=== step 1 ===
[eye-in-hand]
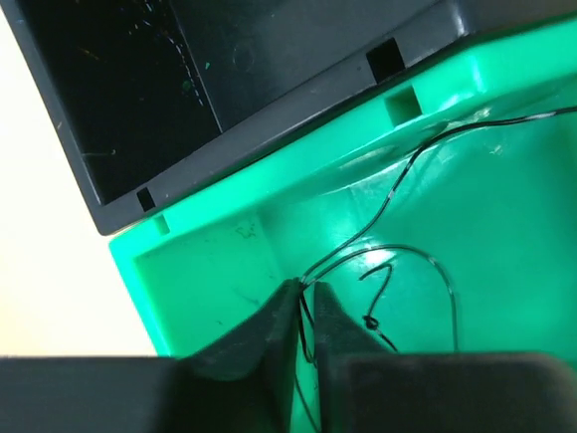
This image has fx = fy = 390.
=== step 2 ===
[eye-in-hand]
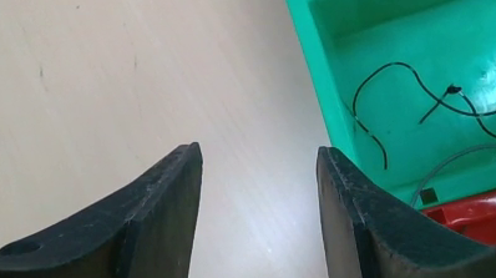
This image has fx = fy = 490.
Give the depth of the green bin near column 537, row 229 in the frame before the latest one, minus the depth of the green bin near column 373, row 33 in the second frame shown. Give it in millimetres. -161 millimetres
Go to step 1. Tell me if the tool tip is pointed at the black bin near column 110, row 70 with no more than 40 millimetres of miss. no
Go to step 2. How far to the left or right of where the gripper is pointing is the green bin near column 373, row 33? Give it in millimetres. 67 millimetres to the right
